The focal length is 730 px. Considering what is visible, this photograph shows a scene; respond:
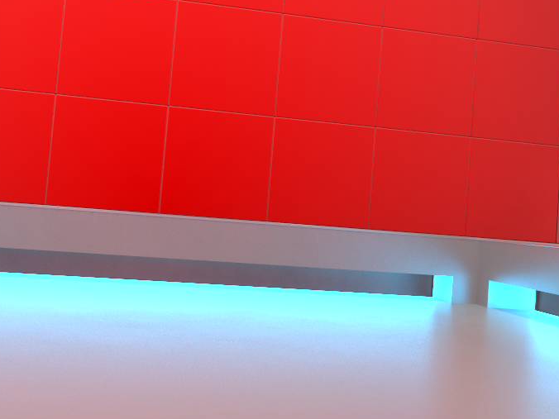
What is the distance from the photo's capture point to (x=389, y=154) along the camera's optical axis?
3567 millimetres

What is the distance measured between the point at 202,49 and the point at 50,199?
0.97 metres

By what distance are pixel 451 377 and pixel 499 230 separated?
2.45 meters

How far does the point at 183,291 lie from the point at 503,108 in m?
2.03

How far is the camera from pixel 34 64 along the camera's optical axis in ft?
10.8

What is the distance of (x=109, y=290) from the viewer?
7.74ft

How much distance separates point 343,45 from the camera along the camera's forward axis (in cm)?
353

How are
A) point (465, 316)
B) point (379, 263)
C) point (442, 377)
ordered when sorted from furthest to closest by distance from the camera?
point (379, 263) → point (465, 316) → point (442, 377)

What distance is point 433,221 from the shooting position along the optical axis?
360cm

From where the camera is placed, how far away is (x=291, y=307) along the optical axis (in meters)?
2.27

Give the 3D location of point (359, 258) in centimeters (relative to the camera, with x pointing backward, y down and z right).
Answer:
(-271, 18, 30)

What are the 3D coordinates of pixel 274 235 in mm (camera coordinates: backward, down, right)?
(-2662, 95, -16)

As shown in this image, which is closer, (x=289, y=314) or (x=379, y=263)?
(x=289, y=314)

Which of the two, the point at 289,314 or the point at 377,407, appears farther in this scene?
the point at 289,314

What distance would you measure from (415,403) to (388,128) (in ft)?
8.40

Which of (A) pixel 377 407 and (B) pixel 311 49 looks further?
(B) pixel 311 49

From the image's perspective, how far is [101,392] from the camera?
107cm

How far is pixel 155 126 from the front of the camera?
3382mm

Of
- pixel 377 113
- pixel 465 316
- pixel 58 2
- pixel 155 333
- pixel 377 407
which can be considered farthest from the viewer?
pixel 377 113

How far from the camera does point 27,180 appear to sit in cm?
329

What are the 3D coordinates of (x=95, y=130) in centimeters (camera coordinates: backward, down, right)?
(-334, -36, -83)

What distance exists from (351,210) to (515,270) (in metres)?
1.15

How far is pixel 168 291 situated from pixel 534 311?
1.33 metres
